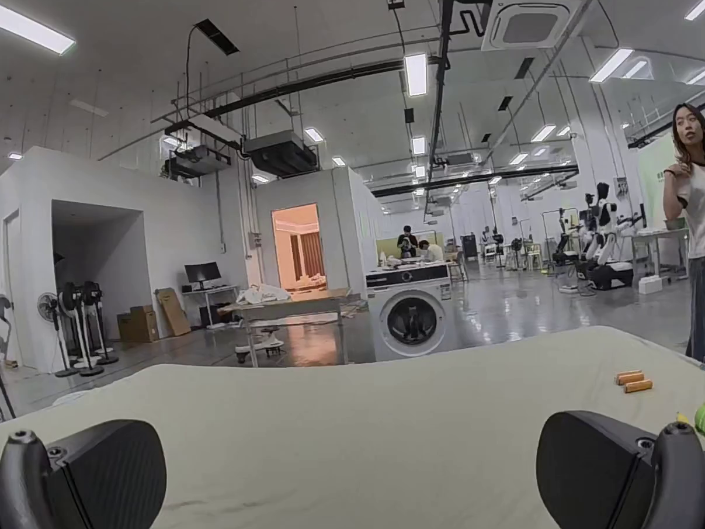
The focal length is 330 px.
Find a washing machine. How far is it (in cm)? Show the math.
Position in the image: (411, 299)
Opposite edges: (371, 316), (452, 304)
Span in the image = sqrt((452 - 371)^2 + (316 - 304)^2) = 82 px
Real span: about 58.0 cm
Depth = focal length * real span / span in the image = 330 * 58.0 / 82 = 233.4 cm
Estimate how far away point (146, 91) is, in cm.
600.0
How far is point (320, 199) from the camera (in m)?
7.565
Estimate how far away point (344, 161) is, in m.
9.577
